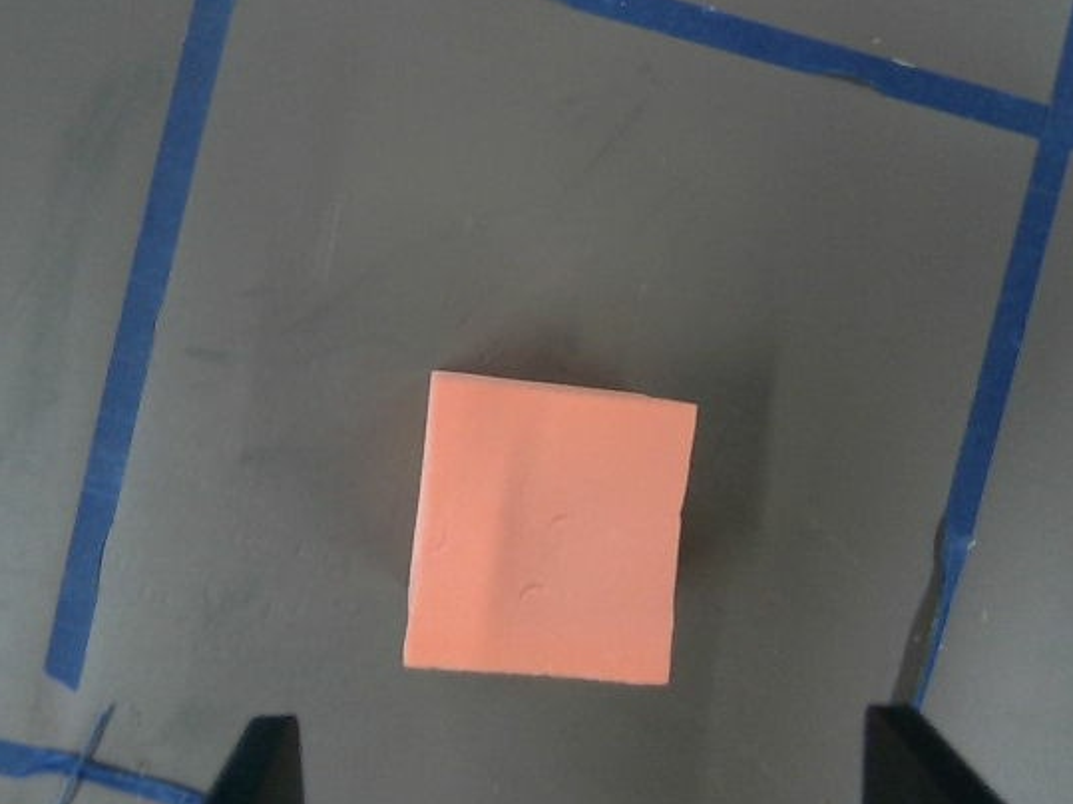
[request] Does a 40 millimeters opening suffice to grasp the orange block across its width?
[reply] no
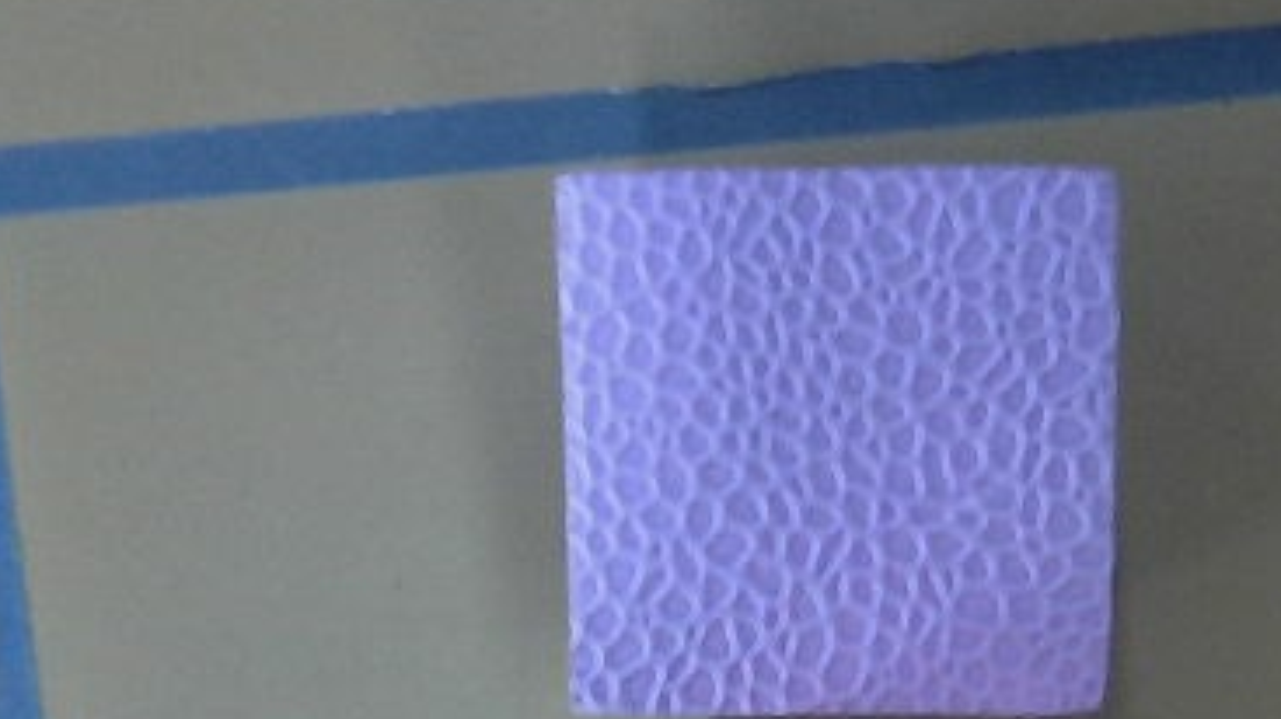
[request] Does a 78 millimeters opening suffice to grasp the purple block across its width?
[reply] yes
